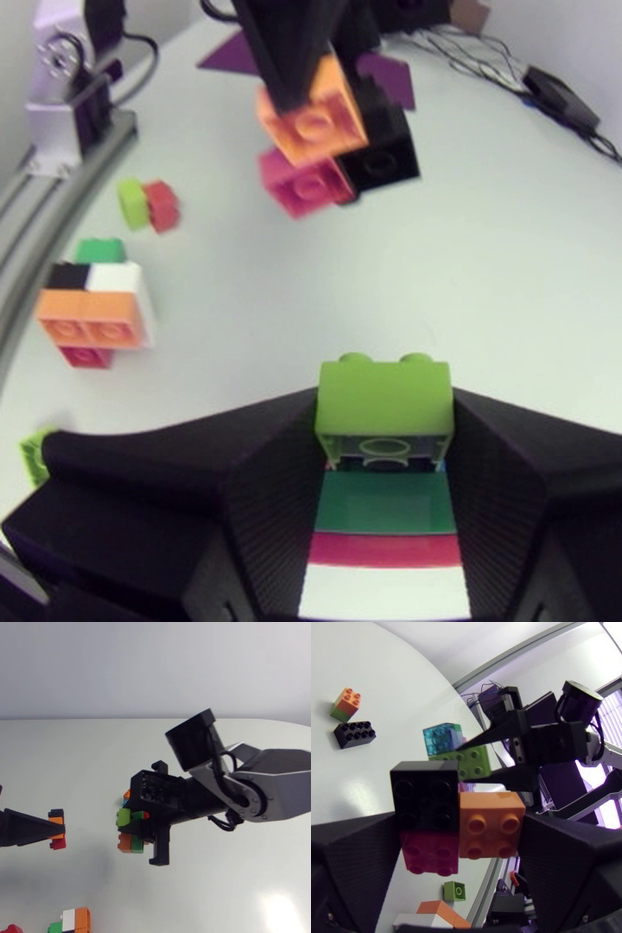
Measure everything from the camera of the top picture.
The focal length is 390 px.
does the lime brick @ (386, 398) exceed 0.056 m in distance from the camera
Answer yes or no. yes
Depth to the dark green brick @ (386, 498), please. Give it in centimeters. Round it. Looks like 11 cm.
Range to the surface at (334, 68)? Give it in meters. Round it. Its depth is about 0.12 m.
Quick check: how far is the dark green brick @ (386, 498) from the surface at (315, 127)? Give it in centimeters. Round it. Just about 12 cm.
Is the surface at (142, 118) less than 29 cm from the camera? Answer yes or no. no
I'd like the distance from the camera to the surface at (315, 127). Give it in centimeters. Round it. Maybe 12 cm.
